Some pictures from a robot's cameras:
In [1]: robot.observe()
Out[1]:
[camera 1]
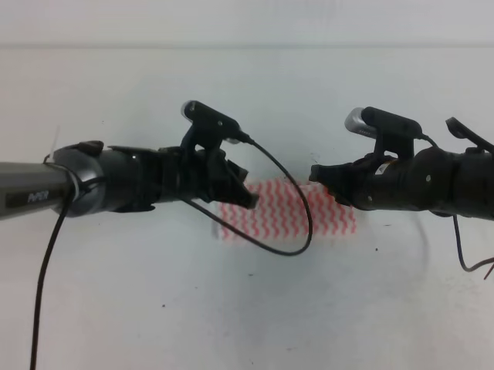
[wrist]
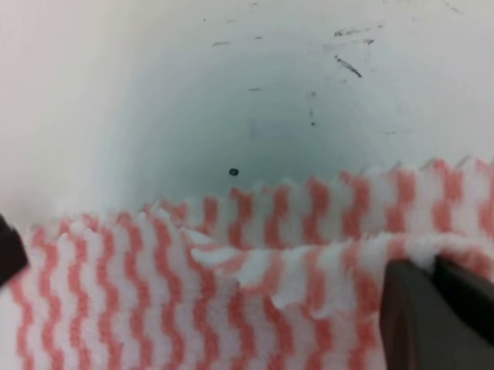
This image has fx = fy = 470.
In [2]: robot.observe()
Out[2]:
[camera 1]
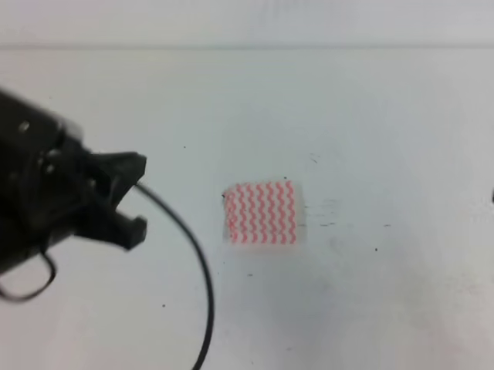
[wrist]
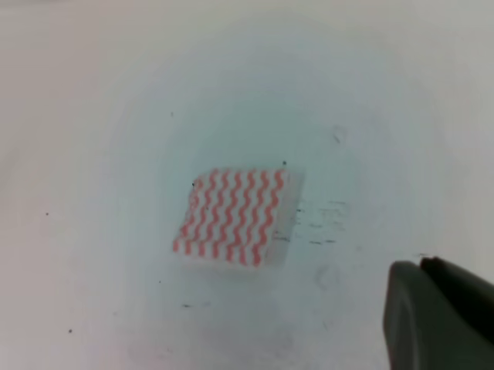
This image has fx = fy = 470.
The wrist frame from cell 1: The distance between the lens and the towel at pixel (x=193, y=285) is 15.8 cm.
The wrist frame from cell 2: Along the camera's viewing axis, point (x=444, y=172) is 43.4 cm out.
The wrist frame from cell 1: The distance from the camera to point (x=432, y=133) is 16.6 cm.
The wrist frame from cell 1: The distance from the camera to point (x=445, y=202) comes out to 14.0 cm.
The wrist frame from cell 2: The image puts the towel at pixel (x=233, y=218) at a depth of 46.1 cm.
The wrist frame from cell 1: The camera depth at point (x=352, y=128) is 17.6 cm.
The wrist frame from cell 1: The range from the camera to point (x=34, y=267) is 18.3 cm.
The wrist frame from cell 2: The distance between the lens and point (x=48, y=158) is 57.0 cm.
